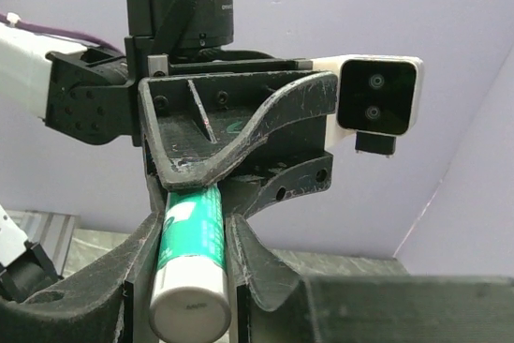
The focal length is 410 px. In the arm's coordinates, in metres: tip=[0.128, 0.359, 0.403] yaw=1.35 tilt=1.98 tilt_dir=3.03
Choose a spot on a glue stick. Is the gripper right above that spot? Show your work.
Glue stick: pixel (188, 307)
Where the gripper would land: (198, 223)
Offset right in the image ≈ -0.003 m
Offset up in the image ≈ -0.054 m
Image right, in the arm's axes = (cos(yaw), sin(yaw)) = (cos(1.35), sin(1.35)) = (0.219, 0.976)
Image up, in the arm's axes = (-sin(yaw), cos(yaw)) = (-0.976, 0.219)
Move = offset right · image right + offset up · image up = -0.003 · (0.219, 0.976) + (-0.054) · (-0.976, 0.219) = (0.052, -0.015) m
Target = tip + move = (0.128, 0.359) + (0.052, -0.015) = (0.180, 0.344) m
Length of the move = √(0.052² + (-0.015)²) = 0.054 m
Lined up (within 0.02 m)? 0.054 ≥ 0.02, so no
